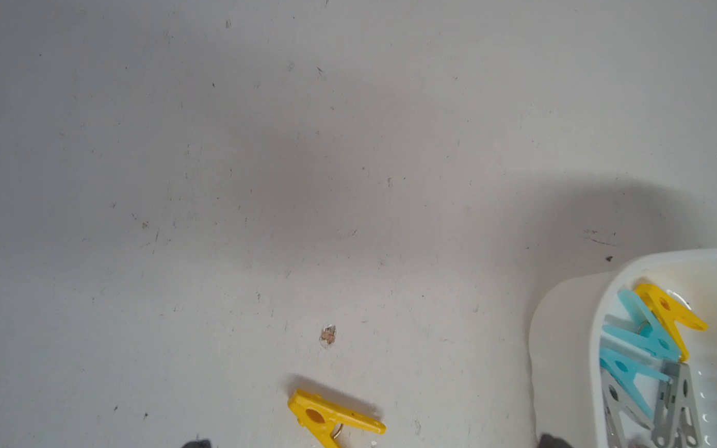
Q: Depth to the yellow clothespin near x=331, y=424, please. Use a full sentence.
A: From where the picture was taken, the yellow clothespin near x=331, y=424 is about 190 millimeters away.
Q: Who is nearer to the camera, pixel x=576, y=270 or pixel x=279, y=327? Use a full sentence.
A: Looking at pixel x=576, y=270 and pixel x=279, y=327, what sits nearer the lens is pixel x=279, y=327.
Q: Is pixel x=648, y=95 nearer the camera than pixel x=486, y=333, or is it the reverse? Use a full sentence.
A: Of pixel x=648, y=95 and pixel x=486, y=333, the one in front from the camera's view is pixel x=486, y=333.
Q: Camera-to-pixel x=284, y=343 range? Use a full sentence.
A: The camera is separated from pixel x=284, y=343 by 195 millimeters.
Q: What's the camera's distance to pixel x=255, y=116? Use a full sentence.
A: In this image, the depth of pixel x=255, y=116 is roughly 208 millimeters.
Q: Not the pixel distance, the real one: how far is pixel x=648, y=95 from the yellow clothespin near x=331, y=424? Use a full sentence.
A: The Euclidean distance from pixel x=648, y=95 to the yellow clothespin near x=331, y=424 measures 333 millimeters.
Q: From this vantage point, how far off is pixel x=218, y=407? Use a full sentence.
A: Pixel x=218, y=407 lies at roughly 182 millimeters from the camera.
Q: What is the direct line distance between pixel x=279, y=327 and pixel x=255, y=116? Use a full sentence.
A: The distance from pixel x=279, y=327 to pixel x=255, y=116 is 118 millimeters.
